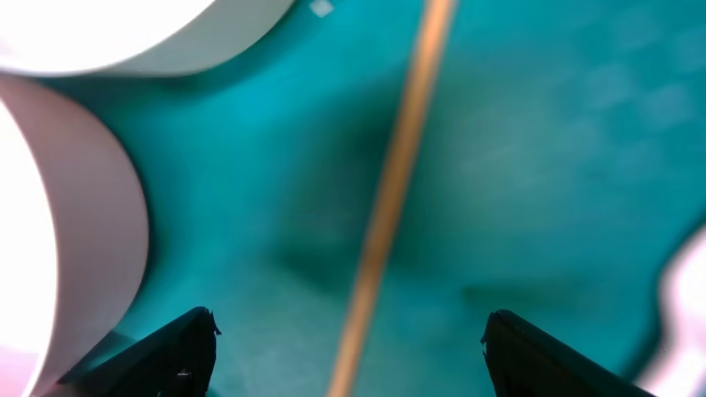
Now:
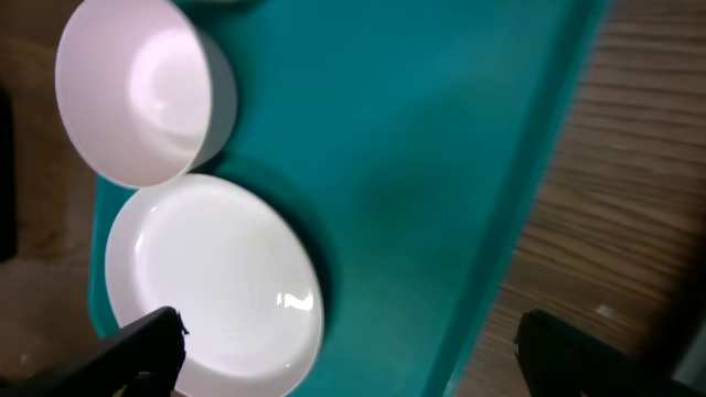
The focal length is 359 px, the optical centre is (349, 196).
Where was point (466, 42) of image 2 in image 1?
[607, 232]
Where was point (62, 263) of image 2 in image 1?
out of view
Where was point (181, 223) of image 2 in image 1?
out of view
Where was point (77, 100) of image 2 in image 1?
out of view
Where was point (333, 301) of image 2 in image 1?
out of view
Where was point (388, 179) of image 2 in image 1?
out of view
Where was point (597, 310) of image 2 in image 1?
out of view
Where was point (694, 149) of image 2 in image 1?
out of view
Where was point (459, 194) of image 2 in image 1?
out of view
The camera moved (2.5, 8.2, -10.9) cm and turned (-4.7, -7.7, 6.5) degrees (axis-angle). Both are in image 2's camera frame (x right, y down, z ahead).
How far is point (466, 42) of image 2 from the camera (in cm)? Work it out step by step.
Match in image 1: (607, 232)
Lens distortion: small
Without the rotation = (607, 232) rotated by (4.7, 7.7, -6.5) degrees = (689, 169)
Disparity in x = 689 - 466 = 223 px
Pixels from centre = 689 - 349 = 340 px
Depth = (focal length * move right - pixels from centre * move ahead) / disparity = (359 * 2.5 - 340 * (-10.9)) / 223 = (897.5 - (-3706)) / 223 = 4603.5 / 223 = 20.6 cm
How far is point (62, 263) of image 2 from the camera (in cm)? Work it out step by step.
Match in image 1: out of view, so can't triangulate
Estimated depth: about 33.0 cm
